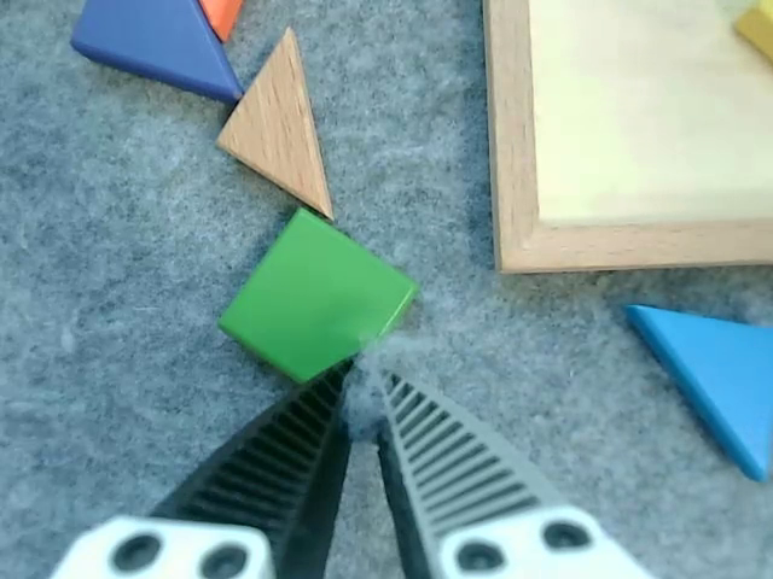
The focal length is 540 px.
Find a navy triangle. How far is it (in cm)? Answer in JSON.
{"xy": [156, 41], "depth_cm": 13.7}
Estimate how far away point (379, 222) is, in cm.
14.0
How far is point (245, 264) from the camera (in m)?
0.14
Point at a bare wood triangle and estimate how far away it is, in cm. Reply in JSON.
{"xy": [282, 126], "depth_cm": 13.4}
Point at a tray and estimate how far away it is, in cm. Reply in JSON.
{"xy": [513, 134], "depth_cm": 13.0}
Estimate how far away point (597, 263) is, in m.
0.13
